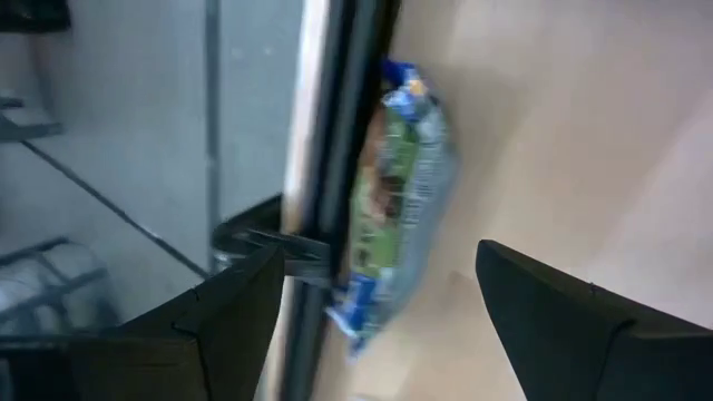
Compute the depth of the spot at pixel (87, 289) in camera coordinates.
The depth of the spot at pixel (87, 289) is 117.9 inches.

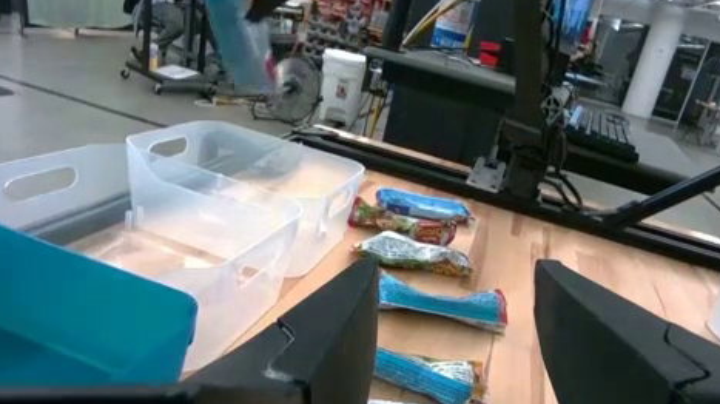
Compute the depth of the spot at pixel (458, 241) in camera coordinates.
The depth of the spot at pixel (458, 241) is 26.0 inches.

